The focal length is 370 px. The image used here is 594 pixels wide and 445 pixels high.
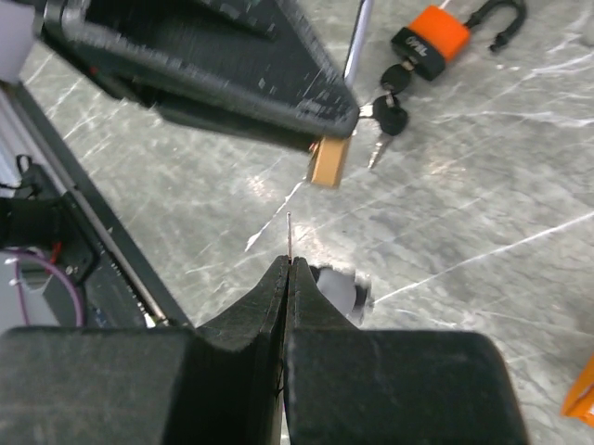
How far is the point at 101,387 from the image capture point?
1.21 inches

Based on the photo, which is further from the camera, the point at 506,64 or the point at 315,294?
the point at 506,64

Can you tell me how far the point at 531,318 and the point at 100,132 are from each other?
1.686 feet

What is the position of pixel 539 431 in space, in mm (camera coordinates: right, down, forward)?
(162, 145, 248)

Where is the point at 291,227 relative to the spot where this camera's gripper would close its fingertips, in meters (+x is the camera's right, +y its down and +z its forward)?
(-0.006, -0.012, 0.193)

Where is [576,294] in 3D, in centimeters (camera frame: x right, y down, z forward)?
(18.5, 5.0, 24.4)

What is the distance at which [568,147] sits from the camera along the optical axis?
252 mm

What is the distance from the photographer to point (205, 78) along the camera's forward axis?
105 millimetres

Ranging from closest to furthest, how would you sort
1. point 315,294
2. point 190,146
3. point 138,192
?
point 315,294 → point 190,146 → point 138,192

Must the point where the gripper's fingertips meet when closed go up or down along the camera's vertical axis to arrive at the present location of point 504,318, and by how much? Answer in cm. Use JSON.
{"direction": "down", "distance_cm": 5.2}

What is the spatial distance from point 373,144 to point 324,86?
20.7cm

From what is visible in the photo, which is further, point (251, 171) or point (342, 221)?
point (251, 171)

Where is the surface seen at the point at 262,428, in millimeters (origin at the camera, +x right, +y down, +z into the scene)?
(-8, 41, 71)

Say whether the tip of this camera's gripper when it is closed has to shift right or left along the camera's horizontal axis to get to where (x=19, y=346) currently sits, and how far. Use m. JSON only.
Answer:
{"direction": "left", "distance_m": 0.021}

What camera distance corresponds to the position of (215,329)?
7.7 centimetres

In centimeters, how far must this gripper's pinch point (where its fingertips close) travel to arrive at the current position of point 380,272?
17.0

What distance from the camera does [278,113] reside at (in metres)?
0.113

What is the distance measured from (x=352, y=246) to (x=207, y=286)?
0.163 metres

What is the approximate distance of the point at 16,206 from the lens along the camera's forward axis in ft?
1.431

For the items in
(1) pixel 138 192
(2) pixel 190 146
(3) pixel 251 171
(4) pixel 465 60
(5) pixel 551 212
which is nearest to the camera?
(5) pixel 551 212

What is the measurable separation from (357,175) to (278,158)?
82 millimetres

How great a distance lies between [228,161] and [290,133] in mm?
254

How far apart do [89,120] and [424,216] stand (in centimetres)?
45.0

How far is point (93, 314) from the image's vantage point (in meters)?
0.448

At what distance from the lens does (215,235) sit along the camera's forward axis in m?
0.380

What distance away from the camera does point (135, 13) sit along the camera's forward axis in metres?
0.109

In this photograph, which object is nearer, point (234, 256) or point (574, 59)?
point (574, 59)
